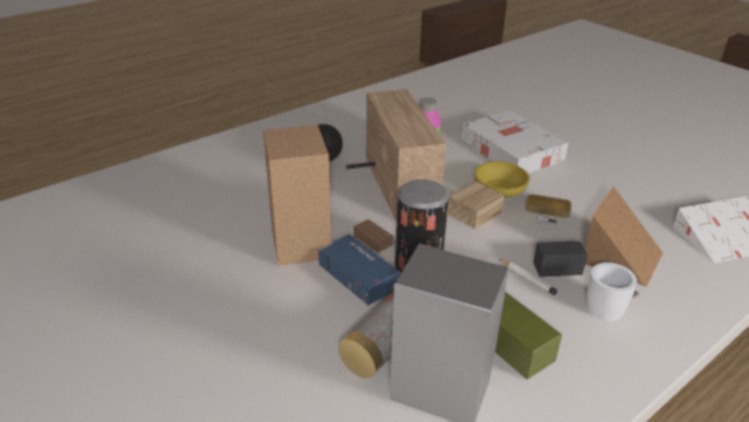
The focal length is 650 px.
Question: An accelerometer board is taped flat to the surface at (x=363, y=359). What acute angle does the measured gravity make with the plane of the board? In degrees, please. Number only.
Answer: 1

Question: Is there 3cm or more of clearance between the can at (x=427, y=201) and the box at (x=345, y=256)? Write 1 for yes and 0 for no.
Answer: 0

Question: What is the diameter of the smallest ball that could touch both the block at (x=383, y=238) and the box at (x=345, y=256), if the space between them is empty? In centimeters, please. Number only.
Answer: 3

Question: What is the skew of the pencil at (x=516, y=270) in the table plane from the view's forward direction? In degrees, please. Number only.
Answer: 43

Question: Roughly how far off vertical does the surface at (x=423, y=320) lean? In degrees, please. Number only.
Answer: 0

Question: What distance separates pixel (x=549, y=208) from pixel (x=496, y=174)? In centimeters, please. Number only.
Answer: 11

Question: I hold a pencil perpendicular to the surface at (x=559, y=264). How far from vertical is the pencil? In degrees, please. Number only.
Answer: 90

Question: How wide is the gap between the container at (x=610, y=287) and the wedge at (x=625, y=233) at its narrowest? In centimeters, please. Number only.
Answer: 5

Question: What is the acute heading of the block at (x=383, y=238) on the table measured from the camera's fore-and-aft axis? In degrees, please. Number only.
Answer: 42

